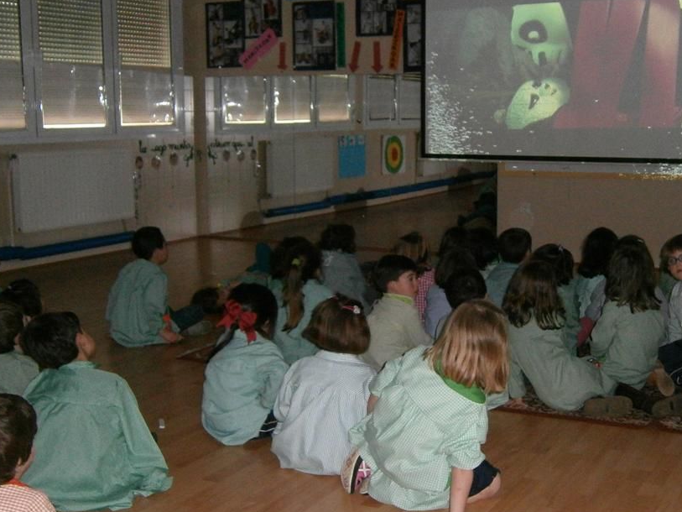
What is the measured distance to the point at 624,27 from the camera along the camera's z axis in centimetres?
685

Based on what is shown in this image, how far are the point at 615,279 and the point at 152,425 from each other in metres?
2.15

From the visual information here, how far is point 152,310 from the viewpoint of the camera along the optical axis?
17.5 feet

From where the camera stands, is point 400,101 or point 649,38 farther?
point 400,101

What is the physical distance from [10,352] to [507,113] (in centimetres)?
493

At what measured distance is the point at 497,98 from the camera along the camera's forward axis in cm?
746

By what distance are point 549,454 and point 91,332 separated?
3.22 m

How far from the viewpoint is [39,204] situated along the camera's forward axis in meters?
7.93

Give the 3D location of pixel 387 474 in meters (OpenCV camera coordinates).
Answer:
(0.16, 0.73, 3.07)

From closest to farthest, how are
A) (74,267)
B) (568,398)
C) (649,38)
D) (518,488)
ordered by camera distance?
(518,488) < (568,398) < (649,38) < (74,267)

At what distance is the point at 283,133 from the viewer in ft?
34.8

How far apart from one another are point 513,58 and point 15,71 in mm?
4071

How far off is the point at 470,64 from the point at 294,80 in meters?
3.64

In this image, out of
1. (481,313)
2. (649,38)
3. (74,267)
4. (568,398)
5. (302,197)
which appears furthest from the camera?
(302,197)

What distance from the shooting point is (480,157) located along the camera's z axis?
7607mm

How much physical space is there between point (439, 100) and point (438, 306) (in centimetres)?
368

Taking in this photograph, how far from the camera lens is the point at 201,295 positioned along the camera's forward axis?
5826 mm

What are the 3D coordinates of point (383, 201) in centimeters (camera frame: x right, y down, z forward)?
(59, -73, 1243)

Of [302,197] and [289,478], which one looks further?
[302,197]

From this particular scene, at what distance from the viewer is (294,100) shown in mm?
10835

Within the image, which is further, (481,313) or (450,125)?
(450,125)

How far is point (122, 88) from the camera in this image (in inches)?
343

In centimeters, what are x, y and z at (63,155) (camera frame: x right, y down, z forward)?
(-235, -86, 807)
